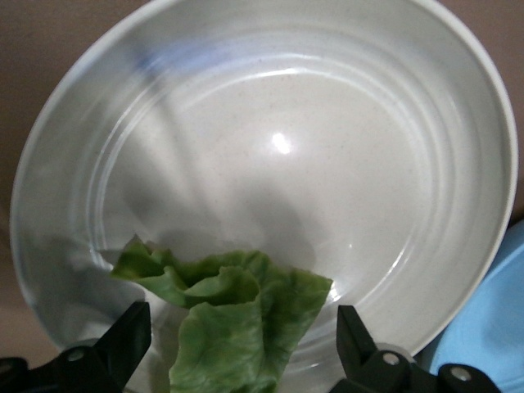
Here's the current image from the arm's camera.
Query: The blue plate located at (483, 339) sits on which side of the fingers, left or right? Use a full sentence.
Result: Relative to the end effector, the blue plate located at (483, 339) falls on the right.
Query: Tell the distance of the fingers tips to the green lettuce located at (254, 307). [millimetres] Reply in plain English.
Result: Straight-line range from the fingertips to the green lettuce located at (254, 307): 34 mm.
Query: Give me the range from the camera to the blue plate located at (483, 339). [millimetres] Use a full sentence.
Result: The estimated depth of the blue plate located at (483, 339) from the camera is 215 mm.
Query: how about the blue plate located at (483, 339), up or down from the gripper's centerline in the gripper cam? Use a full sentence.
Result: Aiming the end effector at the blue plate located at (483, 339) requires, in the camera image, a move down.
